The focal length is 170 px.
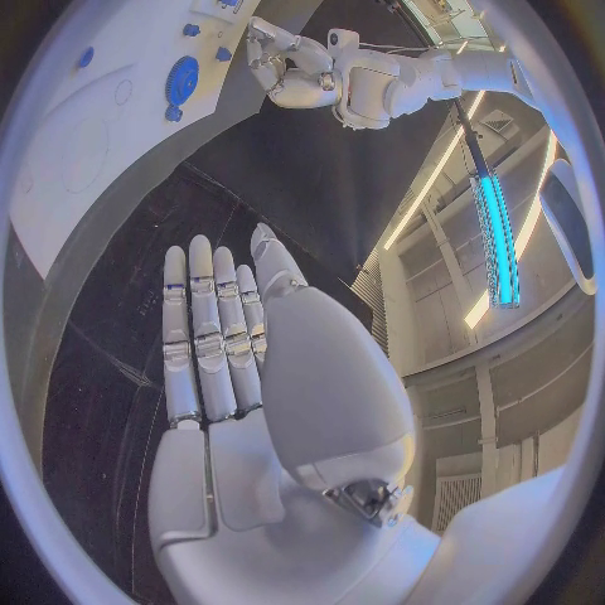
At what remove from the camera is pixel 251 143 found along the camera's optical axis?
73.5cm

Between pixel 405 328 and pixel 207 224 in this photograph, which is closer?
pixel 207 224

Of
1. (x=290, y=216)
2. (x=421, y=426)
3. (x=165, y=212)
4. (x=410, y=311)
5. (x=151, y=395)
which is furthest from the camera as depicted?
(x=410, y=311)

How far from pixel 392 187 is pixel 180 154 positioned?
1.30m

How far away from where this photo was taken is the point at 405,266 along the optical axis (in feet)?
9.08

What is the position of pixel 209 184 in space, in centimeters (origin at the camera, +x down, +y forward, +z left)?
(-50.0, 75.5, 46.4)

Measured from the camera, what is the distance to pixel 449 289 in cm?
211.8

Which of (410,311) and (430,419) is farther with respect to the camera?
(410,311)

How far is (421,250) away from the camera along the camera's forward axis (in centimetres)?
256.4

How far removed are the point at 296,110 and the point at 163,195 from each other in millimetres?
777

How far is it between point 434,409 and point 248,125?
3001mm

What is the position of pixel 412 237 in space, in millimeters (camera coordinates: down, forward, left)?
(-1003, 2772, -2239)

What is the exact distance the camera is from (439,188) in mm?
2353

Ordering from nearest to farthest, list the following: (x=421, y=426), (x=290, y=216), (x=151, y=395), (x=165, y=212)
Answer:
1. (x=151, y=395)
2. (x=165, y=212)
3. (x=290, y=216)
4. (x=421, y=426)

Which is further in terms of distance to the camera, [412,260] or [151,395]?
[412,260]

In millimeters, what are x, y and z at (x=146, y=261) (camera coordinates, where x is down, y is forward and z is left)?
(-144, 572, 664)

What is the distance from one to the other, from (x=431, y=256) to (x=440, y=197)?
111.1 cm

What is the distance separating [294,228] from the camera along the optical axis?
1.02m

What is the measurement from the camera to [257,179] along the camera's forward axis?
83.7 cm

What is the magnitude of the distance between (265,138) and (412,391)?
2331mm

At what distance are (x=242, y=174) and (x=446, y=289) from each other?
10.135ft

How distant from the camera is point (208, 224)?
0.76 meters

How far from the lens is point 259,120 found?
0.67m
